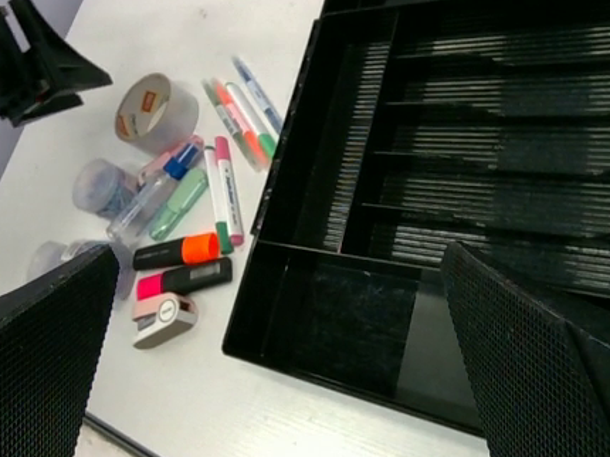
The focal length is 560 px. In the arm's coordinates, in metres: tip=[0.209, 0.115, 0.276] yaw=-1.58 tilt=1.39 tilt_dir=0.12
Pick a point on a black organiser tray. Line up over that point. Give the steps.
Black organiser tray: pixel (311, 78)
Going straight down, the gripper lands at: (522, 363)
Error right in the image: about -0.124 m
Error up in the image: about 0.242 m
Image right, in the arm's axes = (cos(yaw), sin(yaw)) = (cos(-1.58), sin(-1.58)) = (-0.009, -1.000)
Image up, in the arm's axes = (-sin(yaw), cos(yaw)) = (1.000, -0.009)
Move = error right * image right + error up * image up = -0.124 * (-0.009, -1.000) + 0.242 * (1.000, -0.009) = (0.243, 0.122) m
Target = tip + move = (0.209, 0.115) + (0.243, 0.122) = (0.452, 0.237) m
Distance to move = sqrt(0.243^2 + 0.122^2) = 0.272 m
Lined up before the move (within 0.02 m)? 0.272 >= 0.02, so no
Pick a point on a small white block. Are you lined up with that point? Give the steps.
Small white block: pixel (163, 317)
Going straight down, the gripper lands at: (522, 363)
Error right in the image: about -0.290 m
Error up in the image: about 0.057 m
Image right, in the arm's axes = (cos(yaw), sin(yaw)) = (cos(-1.58), sin(-1.58)) = (-0.009, -1.000)
Image up, in the arm's axes = (-sin(yaw), cos(yaw)) = (1.000, -0.009)
Move = error right * image right + error up * image up = -0.290 * (-0.009, -1.000) + 0.057 * (1.000, -0.009) = (0.060, 0.289) m
Target = tip + move = (0.209, 0.115) + (0.060, 0.289) = (0.269, 0.404) m
Distance to move = sqrt(0.060^2 + 0.289^2) = 0.295 m
Lined up (within 0.02 m)? 0.295 >= 0.02, so no
